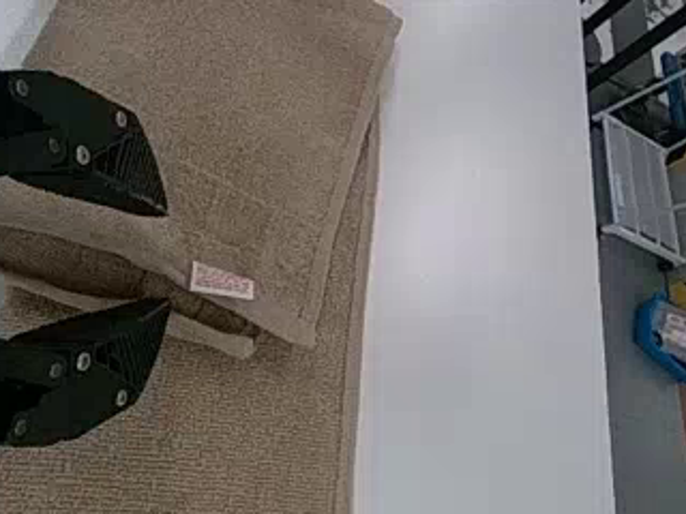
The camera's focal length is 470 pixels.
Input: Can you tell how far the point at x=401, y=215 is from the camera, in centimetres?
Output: It's roughly 30.4 cm from the lens.
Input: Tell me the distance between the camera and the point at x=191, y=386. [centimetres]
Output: Close to 20.8 cm.
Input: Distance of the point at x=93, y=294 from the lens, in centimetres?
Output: Close to 20.0 cm.
